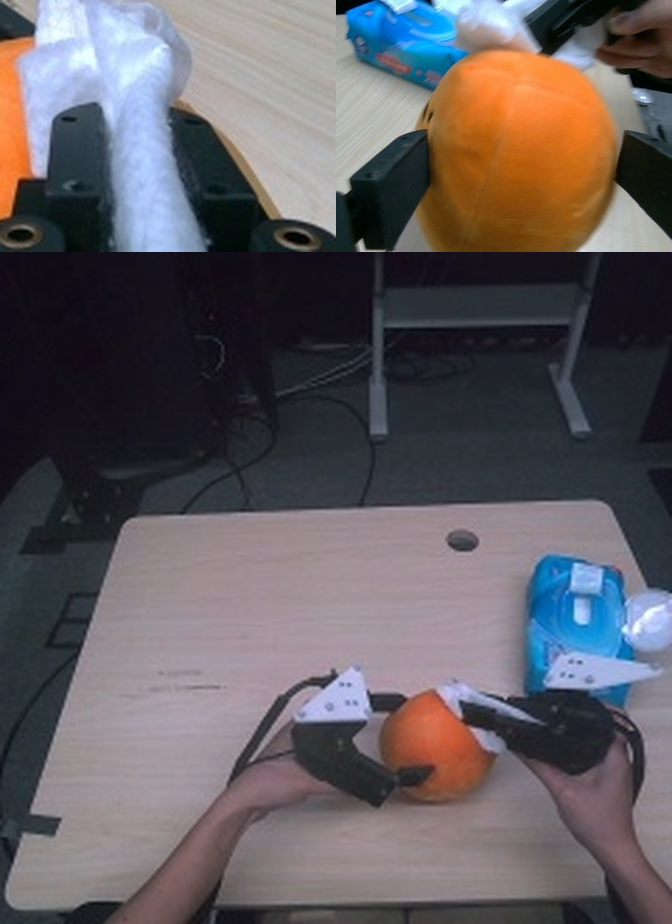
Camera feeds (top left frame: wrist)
**Let me know the depth of the surface at 148,165. Use inches.**
3.5 inches

**what is distance of the surface at 53,208 to the camera
Use inches.**
2.9 inches

**Estimate the camera's range to the white wipe @ 110,61. Use inches.**
5.1 inches

**How far away does the surface at 299,163 sit from the point where this was shot in inches?**
10.4 inches

**Check whether the distance from the camera to the surface at 240,8 exceeds 7 inches. Return a boolean.**
True

